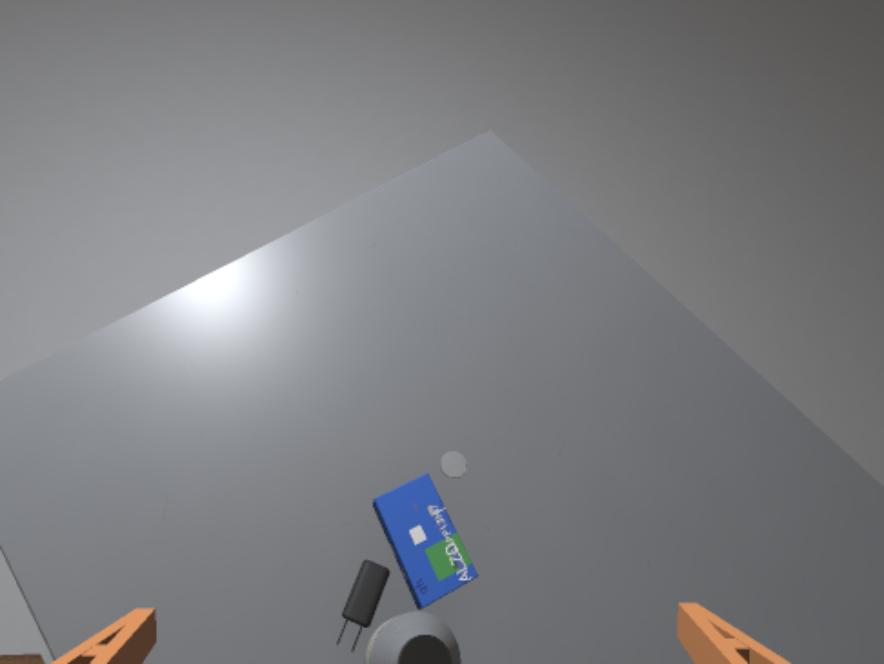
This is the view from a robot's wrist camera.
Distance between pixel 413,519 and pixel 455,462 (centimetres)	8
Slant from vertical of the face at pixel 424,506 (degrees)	90
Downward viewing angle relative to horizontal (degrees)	60
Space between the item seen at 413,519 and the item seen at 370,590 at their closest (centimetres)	1
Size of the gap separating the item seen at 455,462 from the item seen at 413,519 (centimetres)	2
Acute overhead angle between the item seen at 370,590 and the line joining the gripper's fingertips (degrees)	69
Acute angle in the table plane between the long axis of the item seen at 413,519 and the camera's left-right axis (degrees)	62
